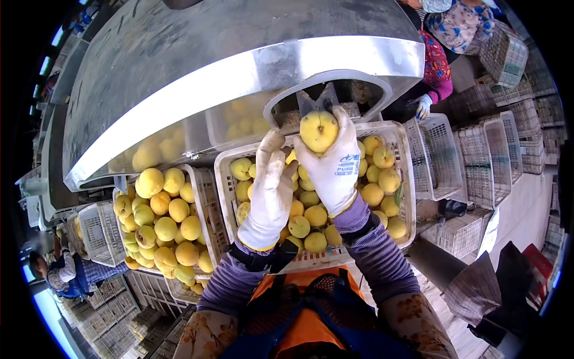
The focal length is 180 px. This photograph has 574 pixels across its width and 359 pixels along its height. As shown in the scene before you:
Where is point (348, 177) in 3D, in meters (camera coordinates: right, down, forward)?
(0.081, -0.011, 0.262)

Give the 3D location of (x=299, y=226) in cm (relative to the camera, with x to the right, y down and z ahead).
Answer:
(2.0, 11.3, 49.7)

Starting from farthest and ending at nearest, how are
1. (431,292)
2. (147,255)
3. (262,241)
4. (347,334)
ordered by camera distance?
(431,292) > (147,255) > (262,241) > (347,334)

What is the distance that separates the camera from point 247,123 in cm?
49.3

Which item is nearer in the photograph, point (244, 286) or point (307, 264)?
point (244, 286)

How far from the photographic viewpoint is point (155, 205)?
0.417 m

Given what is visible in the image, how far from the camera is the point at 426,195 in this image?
2.889ft

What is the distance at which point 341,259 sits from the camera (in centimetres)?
47.3

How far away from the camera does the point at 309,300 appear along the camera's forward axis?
24.5 cm

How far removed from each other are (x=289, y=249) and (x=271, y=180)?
0.435 feet

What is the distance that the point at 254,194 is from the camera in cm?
25.2

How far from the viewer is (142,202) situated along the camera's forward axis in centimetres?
42.4

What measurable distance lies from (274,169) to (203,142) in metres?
0.326

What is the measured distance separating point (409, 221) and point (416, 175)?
2.325ft

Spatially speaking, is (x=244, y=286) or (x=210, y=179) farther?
(x=210, y=179)

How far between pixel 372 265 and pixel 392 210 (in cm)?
26.1

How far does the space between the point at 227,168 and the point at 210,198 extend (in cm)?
13.3

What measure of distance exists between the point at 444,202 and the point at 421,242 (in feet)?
1.521

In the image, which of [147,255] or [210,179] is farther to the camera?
[210,179]

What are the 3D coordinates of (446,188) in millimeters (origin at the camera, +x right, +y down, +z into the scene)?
(1084, 22, 964)

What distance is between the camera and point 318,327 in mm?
168

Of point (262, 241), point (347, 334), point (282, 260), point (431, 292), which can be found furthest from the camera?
point (431, 292)

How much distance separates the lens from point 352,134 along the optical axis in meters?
0.242
